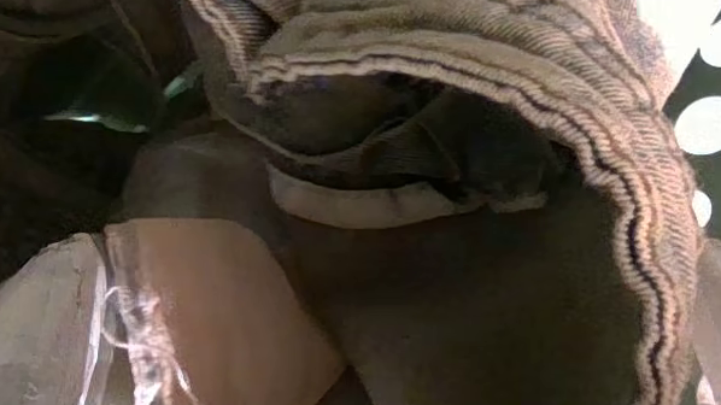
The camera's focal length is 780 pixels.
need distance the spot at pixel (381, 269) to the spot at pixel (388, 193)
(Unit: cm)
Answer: 1.8 cm
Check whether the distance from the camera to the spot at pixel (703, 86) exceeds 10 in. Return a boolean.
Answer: false
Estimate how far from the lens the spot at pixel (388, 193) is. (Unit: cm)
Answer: 18.7 cm
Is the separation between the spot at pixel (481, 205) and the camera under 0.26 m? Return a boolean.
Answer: true
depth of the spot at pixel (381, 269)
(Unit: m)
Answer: 0.183 m
